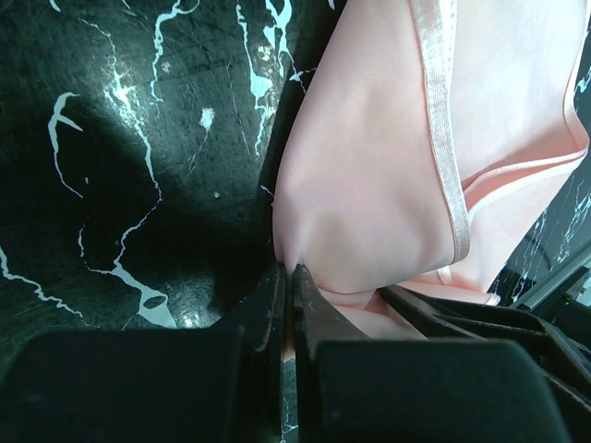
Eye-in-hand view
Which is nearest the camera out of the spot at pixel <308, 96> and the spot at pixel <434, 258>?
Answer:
The spot at pixel <308, 96> is closest.
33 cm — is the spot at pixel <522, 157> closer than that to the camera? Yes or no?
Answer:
Yes
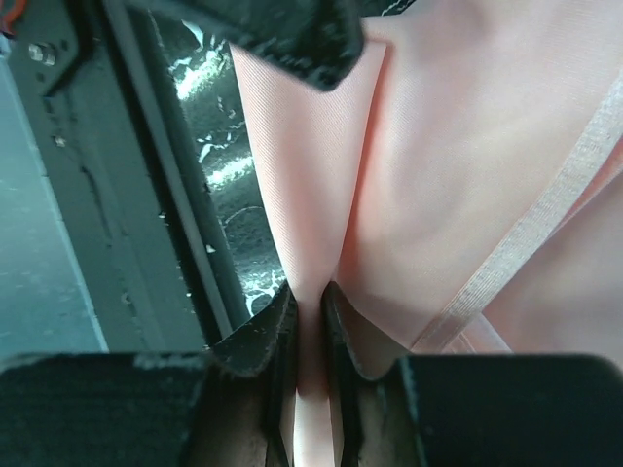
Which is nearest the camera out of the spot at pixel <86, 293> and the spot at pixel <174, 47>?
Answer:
The spot at pixel <174, 47> is closest.
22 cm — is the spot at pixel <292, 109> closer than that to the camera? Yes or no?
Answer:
Yes
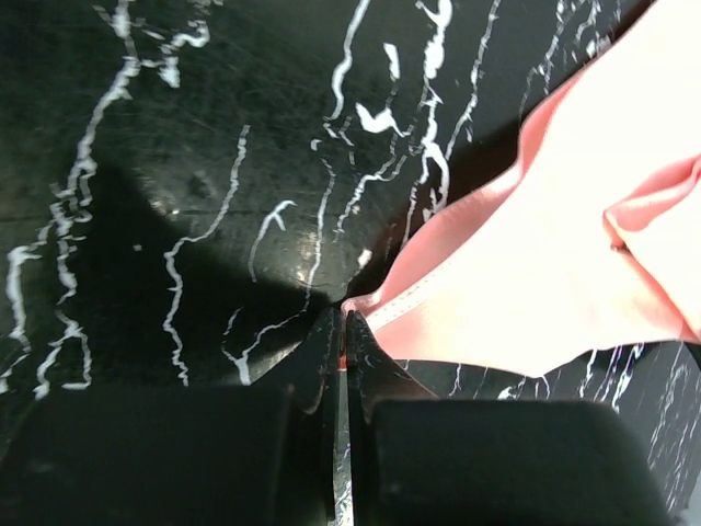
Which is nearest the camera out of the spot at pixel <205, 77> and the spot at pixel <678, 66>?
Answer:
The spot at pixel <205, 77> is closest.
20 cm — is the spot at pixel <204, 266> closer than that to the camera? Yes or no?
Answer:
Yes
